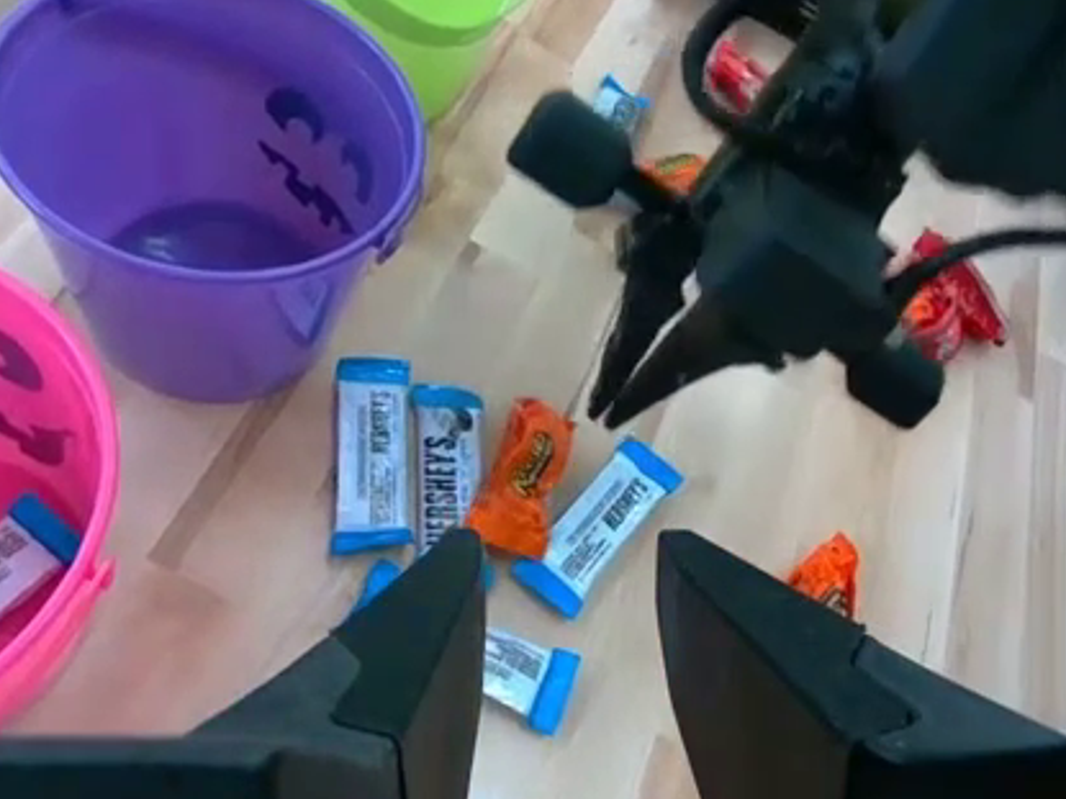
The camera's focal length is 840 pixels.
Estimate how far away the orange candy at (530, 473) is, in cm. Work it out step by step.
Actual span ≈ 6.9 cm
Opposite edges: (500, 548), (556, 412)
Span in pixels = √((556 − 500)² + (548 − 412)²) = 147 px
Distance from the camera = focal length × actual span / span in pixels = 840 × 6.9 / 147 = 39.4 cm
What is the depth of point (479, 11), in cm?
38.9
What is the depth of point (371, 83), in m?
0.332
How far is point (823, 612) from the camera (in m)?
0.079
